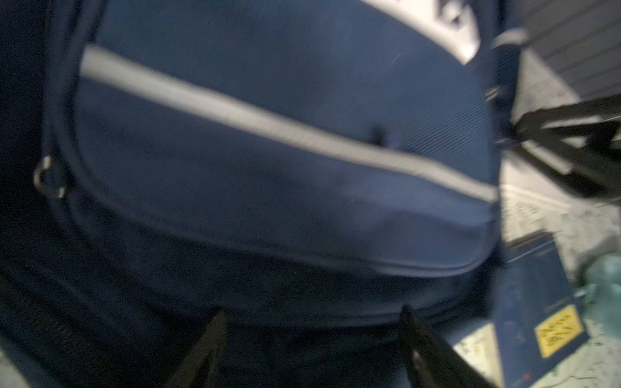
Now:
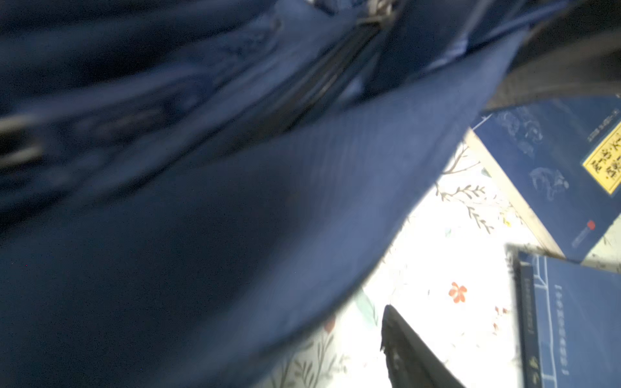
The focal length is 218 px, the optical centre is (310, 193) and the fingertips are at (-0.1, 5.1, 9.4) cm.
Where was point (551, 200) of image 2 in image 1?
[511, 349]
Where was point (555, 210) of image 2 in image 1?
[510, 358]
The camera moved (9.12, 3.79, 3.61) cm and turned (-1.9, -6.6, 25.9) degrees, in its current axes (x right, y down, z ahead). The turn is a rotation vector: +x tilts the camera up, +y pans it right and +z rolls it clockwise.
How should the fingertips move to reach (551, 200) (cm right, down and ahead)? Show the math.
In image 1: (511, 349)
Lens distortion: small, but non-square pixels can throw off triangulation
Estimated depth ≈ 16.7 cm
Right of the camera = (x - centre x) × depth / focal length = (551 - 310) × 16.7 / 218 = 18.5 cm
Down from the camera = (y - centre y) × depth / focal length = (200 - 193) × 16.7 / 218 = 0.5 cm
Offset = (right, down, depth) - fingertips = (18.5, 0.5, 16.7) - (-0.1, 5.1, 9.4) = (18.6, -4.6, 7.3) cm
Between the fingers? no
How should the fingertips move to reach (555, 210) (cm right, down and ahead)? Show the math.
In image 1: (510, 358)
Lens distortion: small, but non-square pixels can throw off triangulation
Estimated depth ≈ 16.6 cm
Right of the camera = (x - centre x) × depth / focal length = (555 - 310) × 16.6 / 218 = 18.7 cm
Down from the camera = (y - centre y) × depth / focal length = (210 - 193) × 16.6 / 218 = 1.3 cm
Offset = (right, down, depth) - fingertips = (18.7, 1.3, 16.6) - (-0.1, 5.1, 9.4) = (18.8, -3.8, 7.2) cm
Between the fingers? no
